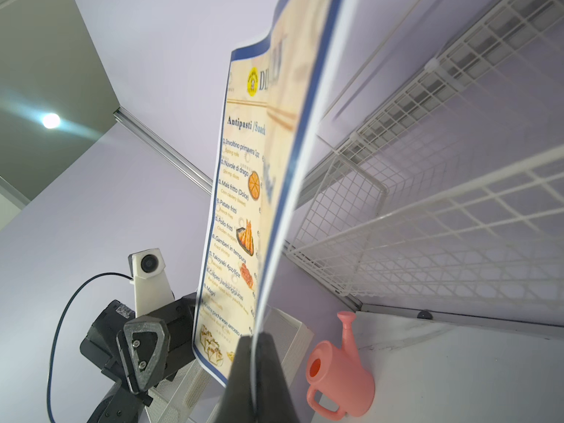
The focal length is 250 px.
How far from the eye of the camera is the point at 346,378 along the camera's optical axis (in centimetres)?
56.0

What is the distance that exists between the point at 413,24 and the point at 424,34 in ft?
0.040

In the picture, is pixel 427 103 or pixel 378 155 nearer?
pixel 427 103

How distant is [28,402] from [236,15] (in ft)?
2.764

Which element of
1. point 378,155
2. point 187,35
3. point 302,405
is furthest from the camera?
point 302,405

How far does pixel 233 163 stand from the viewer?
0.614 ft

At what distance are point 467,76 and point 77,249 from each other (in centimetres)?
81.8

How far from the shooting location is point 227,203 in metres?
0.204

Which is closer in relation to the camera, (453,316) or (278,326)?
(453,316)

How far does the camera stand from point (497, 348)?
1.460 ft

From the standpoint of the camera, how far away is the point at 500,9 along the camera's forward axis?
0.172m

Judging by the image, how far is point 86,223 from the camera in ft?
2.053

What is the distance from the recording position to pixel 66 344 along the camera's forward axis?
21.78 inches

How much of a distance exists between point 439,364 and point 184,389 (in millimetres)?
496

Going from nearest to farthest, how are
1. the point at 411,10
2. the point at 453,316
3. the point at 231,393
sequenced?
the point at 231,393 → the point at 411,10 → the point at 453,316

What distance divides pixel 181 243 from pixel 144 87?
1.277ft

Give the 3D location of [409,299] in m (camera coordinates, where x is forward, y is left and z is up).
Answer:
(0.636, -0.297, -0.194)

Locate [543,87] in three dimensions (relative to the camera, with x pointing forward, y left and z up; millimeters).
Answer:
(202, -187, 84)

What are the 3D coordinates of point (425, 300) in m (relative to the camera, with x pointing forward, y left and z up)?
(0.592, -0.309, -0.182)

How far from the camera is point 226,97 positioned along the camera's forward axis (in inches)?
7.55

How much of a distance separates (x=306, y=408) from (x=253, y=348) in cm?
75.2

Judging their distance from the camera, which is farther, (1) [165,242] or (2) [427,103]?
(1) [165,242]

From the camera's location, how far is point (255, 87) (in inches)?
6.25
